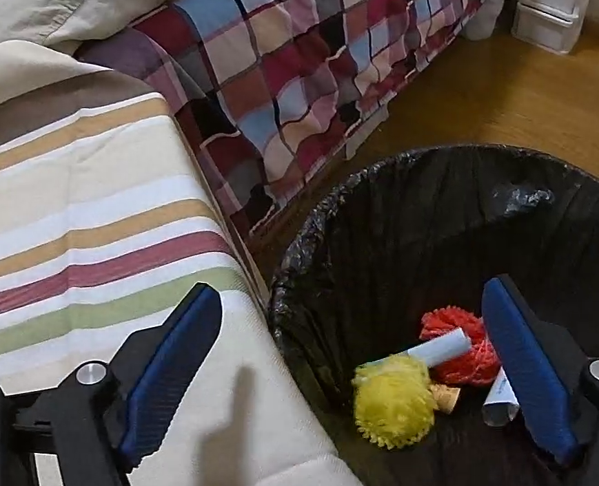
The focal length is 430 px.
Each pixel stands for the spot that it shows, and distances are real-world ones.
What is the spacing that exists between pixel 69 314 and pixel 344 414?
0.181m

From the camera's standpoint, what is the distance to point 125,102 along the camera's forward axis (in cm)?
23.9

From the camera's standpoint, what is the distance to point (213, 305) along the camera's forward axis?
123mm

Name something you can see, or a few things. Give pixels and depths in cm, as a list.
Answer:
- white tube (499, 396): 25.6 cm

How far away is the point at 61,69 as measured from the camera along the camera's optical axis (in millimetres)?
233

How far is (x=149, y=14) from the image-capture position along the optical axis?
357 millimetres

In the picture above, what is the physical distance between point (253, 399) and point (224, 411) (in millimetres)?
10

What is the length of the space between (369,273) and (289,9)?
1.215 ft

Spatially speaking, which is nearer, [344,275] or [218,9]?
[344,275]

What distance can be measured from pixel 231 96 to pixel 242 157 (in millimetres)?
88

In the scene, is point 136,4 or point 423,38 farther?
point 423,38

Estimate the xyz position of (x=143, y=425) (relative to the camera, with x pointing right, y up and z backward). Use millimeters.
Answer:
(-33, -39, -79)

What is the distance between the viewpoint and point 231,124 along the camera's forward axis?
0.489m

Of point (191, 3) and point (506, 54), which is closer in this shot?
point (191, 3)

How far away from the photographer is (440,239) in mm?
305

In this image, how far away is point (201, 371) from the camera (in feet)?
0.451

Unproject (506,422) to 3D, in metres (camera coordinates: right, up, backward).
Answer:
(0.139, -0.132, -0.254)

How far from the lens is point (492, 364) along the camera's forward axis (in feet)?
0.912
